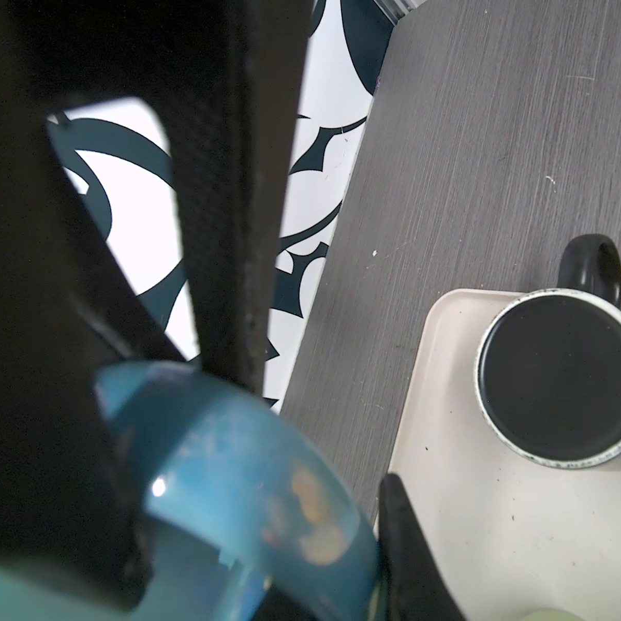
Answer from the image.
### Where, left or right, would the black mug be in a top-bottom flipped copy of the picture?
right

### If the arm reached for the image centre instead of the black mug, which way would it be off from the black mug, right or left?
left

